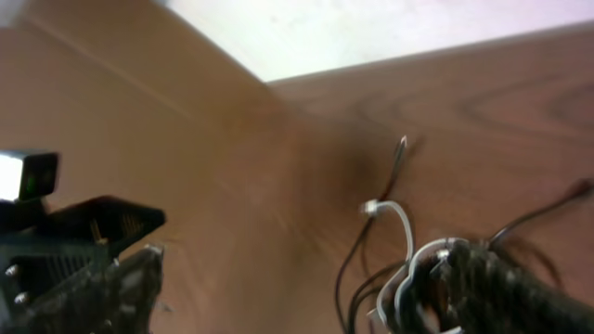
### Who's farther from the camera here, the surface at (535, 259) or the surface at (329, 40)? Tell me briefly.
The surface at (329, 40).

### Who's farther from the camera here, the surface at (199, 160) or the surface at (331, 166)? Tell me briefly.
The surface at (199, 160).

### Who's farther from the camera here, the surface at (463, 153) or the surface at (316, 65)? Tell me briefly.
The surface at (316, 65).

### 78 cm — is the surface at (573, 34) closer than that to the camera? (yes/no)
Yes.

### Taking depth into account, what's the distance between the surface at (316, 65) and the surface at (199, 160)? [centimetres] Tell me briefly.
Just about 47.6 cm.

